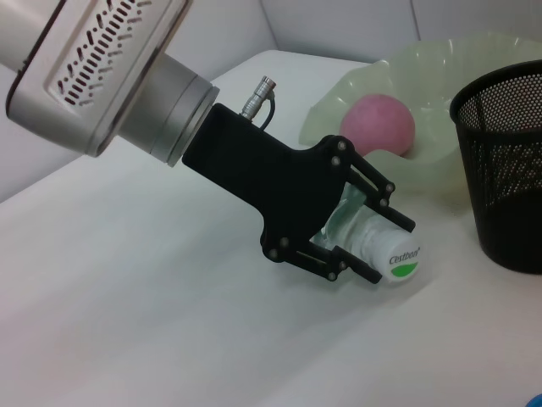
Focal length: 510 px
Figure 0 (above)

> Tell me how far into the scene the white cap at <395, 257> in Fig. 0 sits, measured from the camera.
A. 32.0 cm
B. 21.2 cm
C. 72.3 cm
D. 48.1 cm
A. 32.0 cm
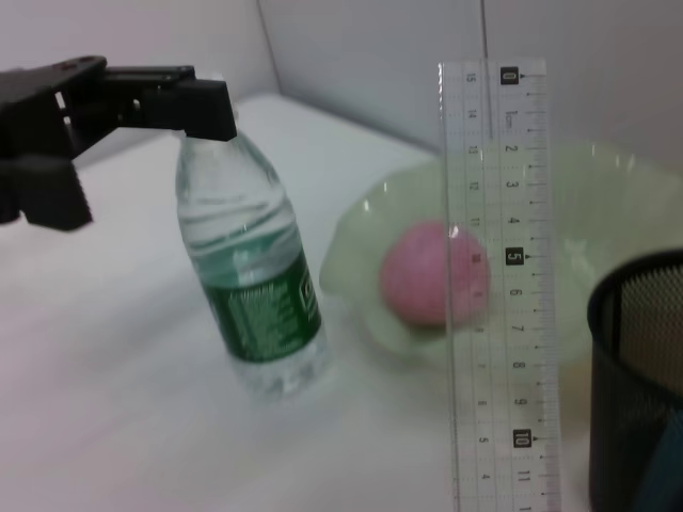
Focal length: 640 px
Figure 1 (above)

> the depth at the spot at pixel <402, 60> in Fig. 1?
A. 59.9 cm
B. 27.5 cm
A. 59.9 cm
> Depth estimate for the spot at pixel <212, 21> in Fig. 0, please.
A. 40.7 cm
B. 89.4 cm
B. 89.4 cm
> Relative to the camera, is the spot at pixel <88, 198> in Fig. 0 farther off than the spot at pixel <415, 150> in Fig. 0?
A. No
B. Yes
B. Yes
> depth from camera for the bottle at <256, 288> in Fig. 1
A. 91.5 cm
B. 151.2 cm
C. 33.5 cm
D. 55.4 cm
C. 33.5 cm
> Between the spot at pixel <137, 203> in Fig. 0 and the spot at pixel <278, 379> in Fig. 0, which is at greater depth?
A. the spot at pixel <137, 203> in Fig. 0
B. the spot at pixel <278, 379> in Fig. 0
A. the spot at pixel <137, 203> in Fig. 0
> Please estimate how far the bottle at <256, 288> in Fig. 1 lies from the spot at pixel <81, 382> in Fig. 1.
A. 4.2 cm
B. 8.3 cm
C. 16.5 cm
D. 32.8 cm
C. 16.5 cm
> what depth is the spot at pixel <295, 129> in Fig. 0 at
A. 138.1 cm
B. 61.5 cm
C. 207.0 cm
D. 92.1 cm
B. 61.5 cm
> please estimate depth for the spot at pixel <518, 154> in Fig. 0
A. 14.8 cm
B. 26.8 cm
B. 26.8 cm
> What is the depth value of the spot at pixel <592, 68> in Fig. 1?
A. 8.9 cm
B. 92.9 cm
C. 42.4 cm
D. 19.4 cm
C. 42.4 cm
